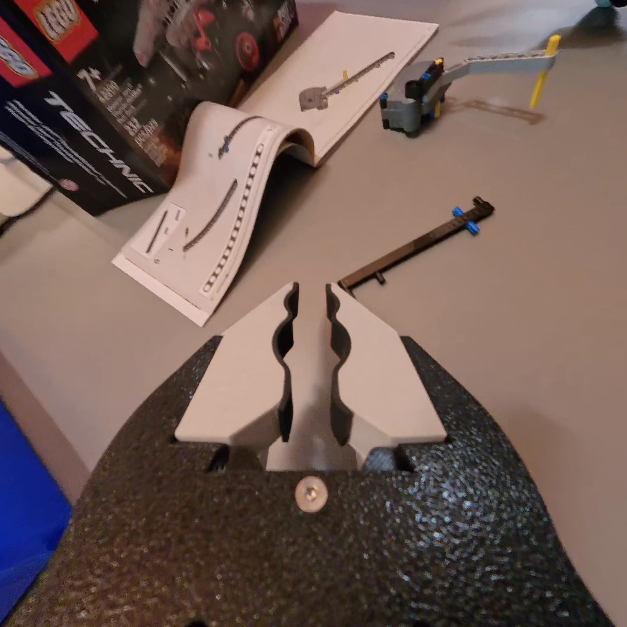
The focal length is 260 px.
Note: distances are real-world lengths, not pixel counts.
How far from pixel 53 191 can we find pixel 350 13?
0.40 meters

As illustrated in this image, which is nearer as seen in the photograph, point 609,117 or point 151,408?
point 151,408

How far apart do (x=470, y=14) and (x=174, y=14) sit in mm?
274

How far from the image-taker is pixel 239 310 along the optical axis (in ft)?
0.66

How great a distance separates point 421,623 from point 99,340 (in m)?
0.26

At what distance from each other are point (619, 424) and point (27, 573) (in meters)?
0.32

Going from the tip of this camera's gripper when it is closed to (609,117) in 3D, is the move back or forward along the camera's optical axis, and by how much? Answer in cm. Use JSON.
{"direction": "forward", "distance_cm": 3.9}

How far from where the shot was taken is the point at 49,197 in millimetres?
299

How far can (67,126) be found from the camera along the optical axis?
0.20 metres

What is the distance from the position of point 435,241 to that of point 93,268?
29.9cm

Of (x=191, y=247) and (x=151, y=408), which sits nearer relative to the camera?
(x=151, y=408)

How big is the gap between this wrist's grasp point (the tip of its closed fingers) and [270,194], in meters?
0.13

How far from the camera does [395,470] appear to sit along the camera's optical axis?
61mm

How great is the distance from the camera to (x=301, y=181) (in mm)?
231

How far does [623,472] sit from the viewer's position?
0.420 ft

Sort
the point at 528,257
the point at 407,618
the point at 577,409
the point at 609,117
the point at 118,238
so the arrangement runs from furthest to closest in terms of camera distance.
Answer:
the point at 118,238 > the point at 609,117 > the point at 528,257 > the point at 577,409 > the point at 407,618

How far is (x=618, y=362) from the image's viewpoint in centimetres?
14.3

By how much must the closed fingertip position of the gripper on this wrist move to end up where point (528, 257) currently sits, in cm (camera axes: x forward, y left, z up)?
(1.8, -14.0, 2.2)

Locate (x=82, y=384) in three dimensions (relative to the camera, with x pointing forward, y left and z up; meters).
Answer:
(0.207, 0.181, -0.056)

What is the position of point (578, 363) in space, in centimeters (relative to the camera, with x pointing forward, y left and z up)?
(14.6, -14.7, -2.8)

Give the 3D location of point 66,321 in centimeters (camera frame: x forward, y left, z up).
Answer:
(23.1, 21.7, -0.7)

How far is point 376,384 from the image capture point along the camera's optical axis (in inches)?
3.05

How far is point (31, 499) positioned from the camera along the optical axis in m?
0.16

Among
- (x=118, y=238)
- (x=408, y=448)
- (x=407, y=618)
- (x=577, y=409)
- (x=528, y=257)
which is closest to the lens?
(x=407, y=618)

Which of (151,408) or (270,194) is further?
(270,194)

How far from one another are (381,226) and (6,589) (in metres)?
0.29

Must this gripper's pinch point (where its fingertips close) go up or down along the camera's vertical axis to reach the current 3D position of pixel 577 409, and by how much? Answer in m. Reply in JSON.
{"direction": "down", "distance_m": 0.065}
